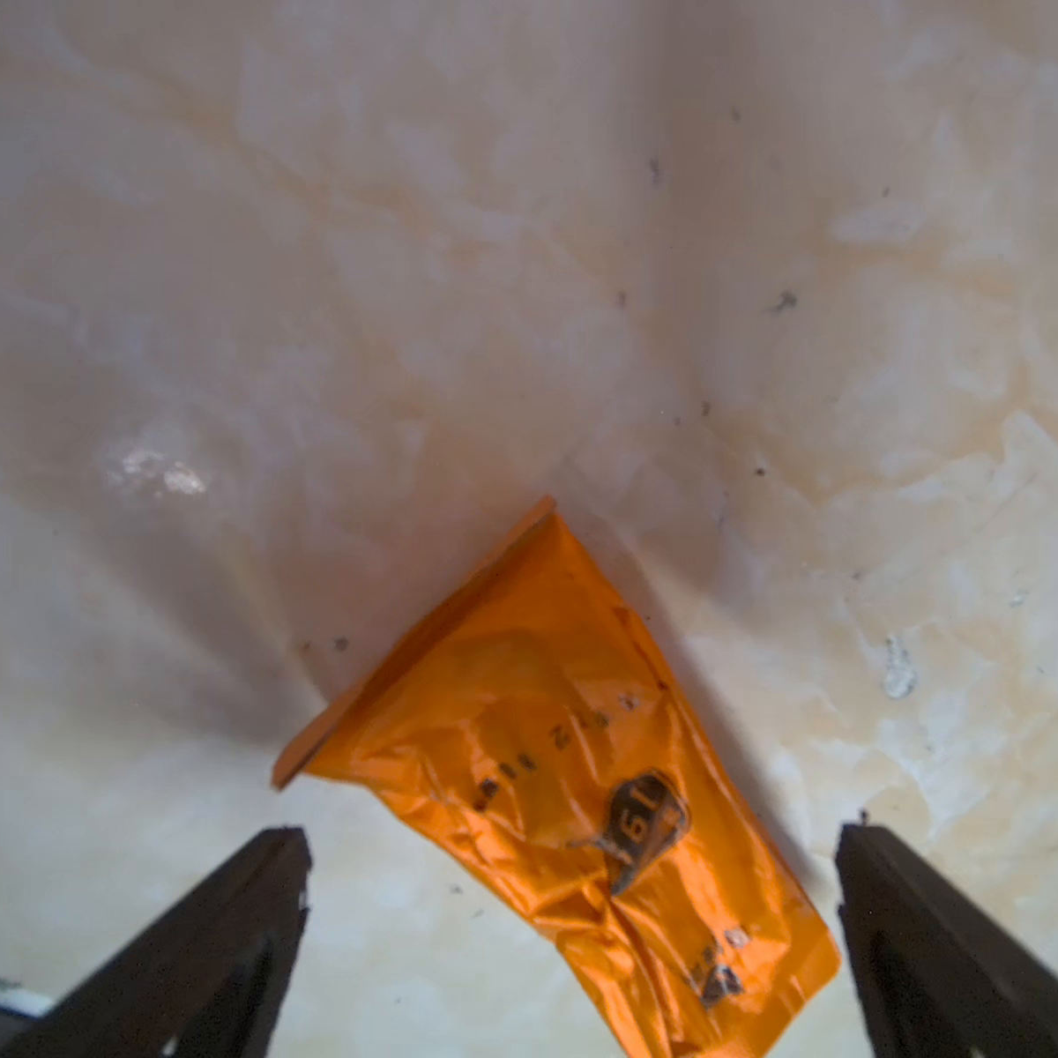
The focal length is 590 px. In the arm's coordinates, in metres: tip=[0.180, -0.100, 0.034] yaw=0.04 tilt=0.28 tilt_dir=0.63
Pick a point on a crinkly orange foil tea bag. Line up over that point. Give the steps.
Crinkly orange foil tea bag: at (564, 804)
Spot straight below the gripper: (554, 810)
Gap right in the image ≈ 0.002 m
Gap up in the image ≈ 0.001 m
Image right, in the arm's axes = (cos(yaw), sin(yaw)) = (cos(0.04), sin(0.04)) = (0.999, 0.040)
Image up, in the arm's axes = (-sin(yaw), cos(yaw)) = (-0.040, 0.999)
Move = gap right × image right + gap up × image up = 0.002 × (0.999, 0.040) + 0.001 × (-0.040, 0.999) = (0.002, 0.001) m
New position = tip + move = (0.180, -0.100) + (0.002, 0.001) = (0.182, -0.099) m
Length of the move = √(0.002² + 0.001²) = 0.002 m
Already lined up (within 0.02 m)? 0.002 < 0.02, so yes
